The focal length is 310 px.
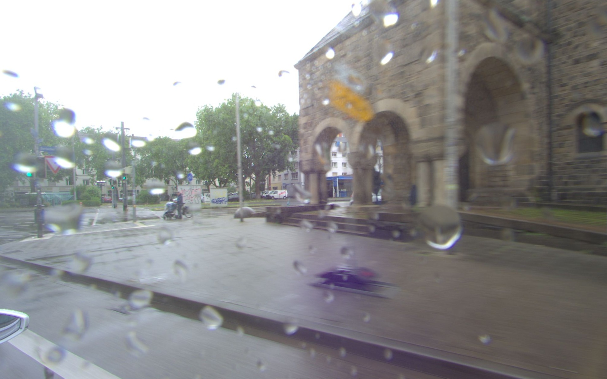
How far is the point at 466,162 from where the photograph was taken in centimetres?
1409

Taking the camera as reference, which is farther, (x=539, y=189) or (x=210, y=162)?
(x=210, y=162)

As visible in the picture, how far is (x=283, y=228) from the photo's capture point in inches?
426

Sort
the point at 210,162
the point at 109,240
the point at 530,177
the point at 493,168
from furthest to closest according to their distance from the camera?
the point at 210,162 > the point at 493,168 > the point at 530,177 > the point at 109,240

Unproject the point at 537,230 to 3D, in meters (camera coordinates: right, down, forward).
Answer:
(4.80, 0.70, 6.38)

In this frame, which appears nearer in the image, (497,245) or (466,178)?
(497,245)

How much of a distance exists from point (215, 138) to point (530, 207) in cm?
5526

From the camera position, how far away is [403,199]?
15.7 m

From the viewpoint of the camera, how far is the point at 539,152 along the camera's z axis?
11.5m

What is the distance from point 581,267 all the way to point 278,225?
28.9ft

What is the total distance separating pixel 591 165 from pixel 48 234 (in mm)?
21873

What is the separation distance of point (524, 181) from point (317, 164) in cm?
778

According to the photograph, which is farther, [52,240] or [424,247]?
[52,240]

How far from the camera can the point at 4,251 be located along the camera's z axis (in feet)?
27.9

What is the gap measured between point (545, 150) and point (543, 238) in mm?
7351

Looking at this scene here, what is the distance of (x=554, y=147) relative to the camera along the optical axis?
11935 millimetres

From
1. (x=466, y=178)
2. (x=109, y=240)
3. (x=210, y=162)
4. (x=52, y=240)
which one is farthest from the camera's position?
(x=210, y=162)

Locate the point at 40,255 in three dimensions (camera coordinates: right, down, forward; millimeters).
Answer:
(-6539, 1447, 7710)

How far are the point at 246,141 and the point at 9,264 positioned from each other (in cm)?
5302

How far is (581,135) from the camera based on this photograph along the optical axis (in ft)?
38.1

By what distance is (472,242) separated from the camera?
23.2 ft

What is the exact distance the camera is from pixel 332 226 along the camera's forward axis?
388 inches

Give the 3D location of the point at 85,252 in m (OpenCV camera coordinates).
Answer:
(-5.55, 1.40, 7.89)
